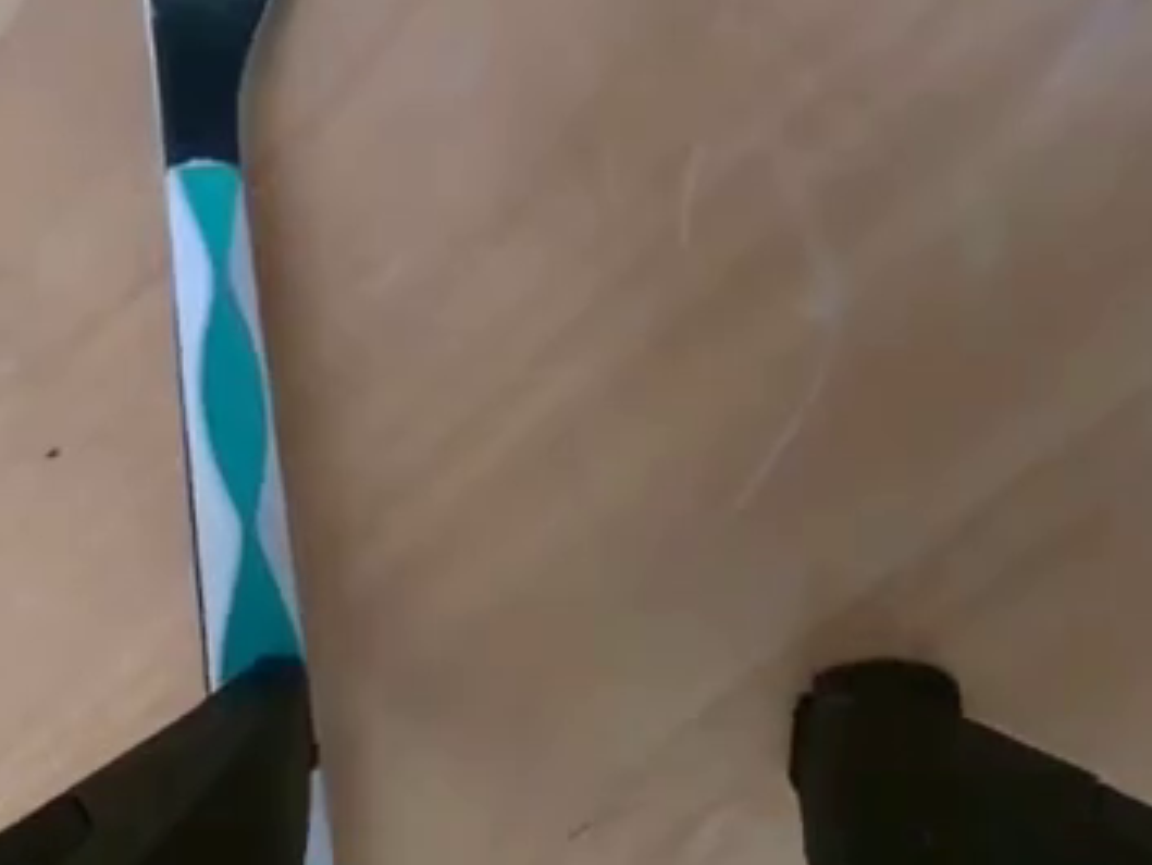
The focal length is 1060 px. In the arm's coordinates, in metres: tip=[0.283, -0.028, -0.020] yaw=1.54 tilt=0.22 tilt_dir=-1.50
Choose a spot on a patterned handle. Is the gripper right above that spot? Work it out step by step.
Patterned handle: pixel (230, 439)
Going straight down, the gripper lands at: (543, 717)
Offset right in the image ≈ -0.030 m
Offset up in the image ≈ 0.030 m
Image right, in the arm's axes = (cos(yaw), sin(yaw)) = (cos(1.54), sin(1.54)) = (0.031, 1.000)
Image up, in the arm's axes = (-sin(yaw), cos(yaw)) = (-1.000, 0.031)
Move = offset right · image right + offset up · image up = -0.030 · (0.031, 1.000) + 0.030 · (-1.000, 0.031) = (-0.031, -0.029) m
Goal = tip + move = (0.283, -0.028) + (-0.031, -0.029) = (0.252, -0.057) m
Length of the move = √((-0.031)² + (-0.029)²) = 0.042 m
Lined up (within 0.02 m)? 0.042 ≥ 0.02, so no
